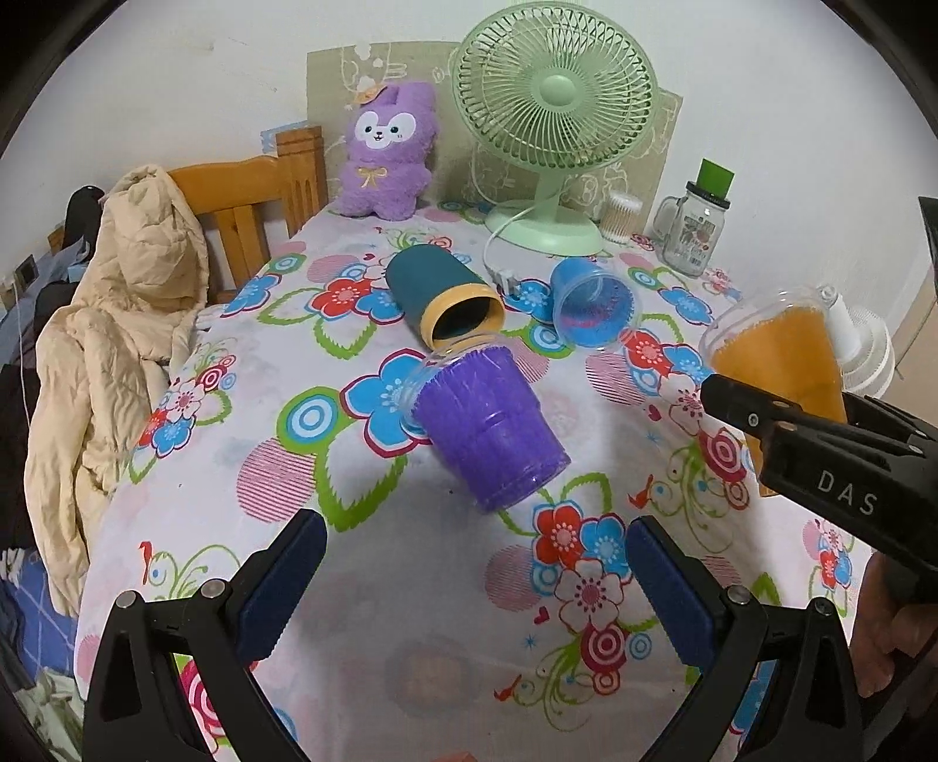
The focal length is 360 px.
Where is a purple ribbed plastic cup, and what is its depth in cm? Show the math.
Pixel: (476, 408)
Endpoints: (447, 363), (529, 494)
Size in the image = sqrt((529 - 447)**2 + (494 - 363)**2) = 155 px
True size ~ 7.6 cm
Distance = focal length * true size / size in the image = 360 * 7.6 / 155 = 17.7 cm
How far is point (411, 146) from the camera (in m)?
0.39
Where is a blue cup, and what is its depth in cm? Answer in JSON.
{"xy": [594, 305], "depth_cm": 33.2}
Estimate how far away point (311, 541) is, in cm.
9.8
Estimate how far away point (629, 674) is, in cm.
14.2
